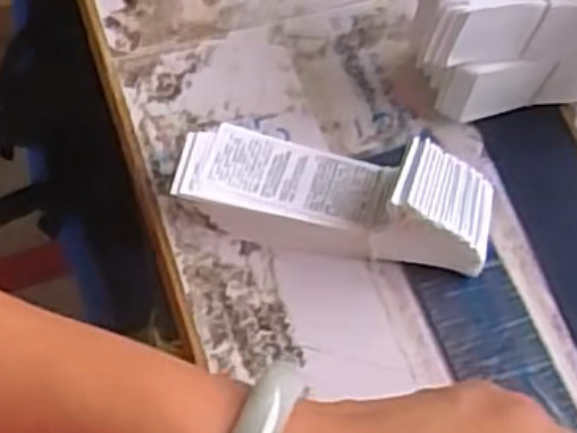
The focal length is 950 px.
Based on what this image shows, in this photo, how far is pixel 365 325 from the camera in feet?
1.229

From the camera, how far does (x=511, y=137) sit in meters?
0.428

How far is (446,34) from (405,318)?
0.112 m

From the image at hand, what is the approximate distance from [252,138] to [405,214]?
74 millimetres

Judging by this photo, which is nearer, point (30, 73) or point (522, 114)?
point (522, 114)

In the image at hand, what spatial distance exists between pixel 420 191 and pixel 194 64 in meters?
0.141

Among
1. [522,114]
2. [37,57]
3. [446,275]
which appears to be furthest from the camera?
[37,57]

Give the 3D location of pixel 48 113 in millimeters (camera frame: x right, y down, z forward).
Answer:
(-237, -102, 926)

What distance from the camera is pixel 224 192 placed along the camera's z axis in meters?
0.375

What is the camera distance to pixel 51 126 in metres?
0.922

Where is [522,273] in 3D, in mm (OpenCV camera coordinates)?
(94, 23, 389)

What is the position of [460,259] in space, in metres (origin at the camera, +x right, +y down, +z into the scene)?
(0.066, 0.017, 0.371)

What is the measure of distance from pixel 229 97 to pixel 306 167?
0.215 feet

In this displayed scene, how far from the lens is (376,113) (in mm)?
428

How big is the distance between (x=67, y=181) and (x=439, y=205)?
0.626 metres

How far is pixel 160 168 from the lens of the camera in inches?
16.11

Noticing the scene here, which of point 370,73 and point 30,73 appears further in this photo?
point 30,73

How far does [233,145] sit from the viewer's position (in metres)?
0.387

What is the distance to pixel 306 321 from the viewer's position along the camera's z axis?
37.6 centimetres

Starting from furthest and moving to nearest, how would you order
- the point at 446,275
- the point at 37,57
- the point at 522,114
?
1. the point at 37,57
2. the point at 522,114
3. the point at 446,275

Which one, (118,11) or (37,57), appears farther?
(37,57)

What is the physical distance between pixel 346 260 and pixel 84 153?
22.58 inches

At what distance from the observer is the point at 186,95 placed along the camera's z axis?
428 mm
